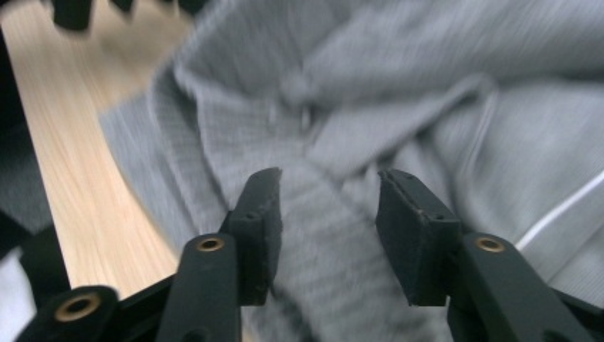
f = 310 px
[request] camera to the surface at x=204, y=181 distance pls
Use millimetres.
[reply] 166 millimetres
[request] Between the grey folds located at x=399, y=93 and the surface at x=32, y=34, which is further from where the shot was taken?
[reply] the surface at x=32, y=34
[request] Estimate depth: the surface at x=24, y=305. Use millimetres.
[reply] 217 millimetres
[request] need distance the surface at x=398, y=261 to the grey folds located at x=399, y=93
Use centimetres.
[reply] 11.9 centimetres
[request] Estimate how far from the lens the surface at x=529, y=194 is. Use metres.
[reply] 0.122 metres
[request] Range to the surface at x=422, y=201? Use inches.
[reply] 3.2 inches
